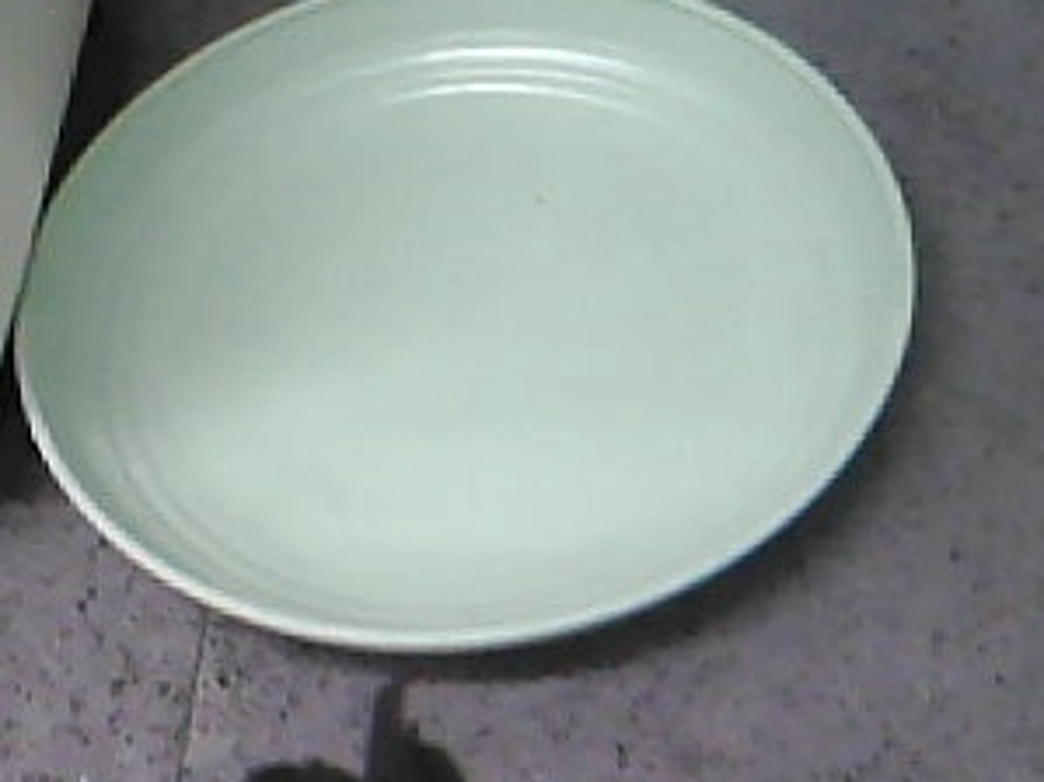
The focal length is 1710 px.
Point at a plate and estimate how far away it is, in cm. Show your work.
Pixel: (480, 294)
Opposite edges: (22, 383), (910, 235)
Size in the image = sqrt((910 - 22)**2 + (383 - 235)**2) = 900 px
Physical size ~ 19.3 cm
Distance = focal length * physical size / size in the image = 1710 * 19.3 / 900 = 36.7 cm
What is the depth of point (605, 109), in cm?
42.5
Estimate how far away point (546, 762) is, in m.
0.34
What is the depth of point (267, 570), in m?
0.36
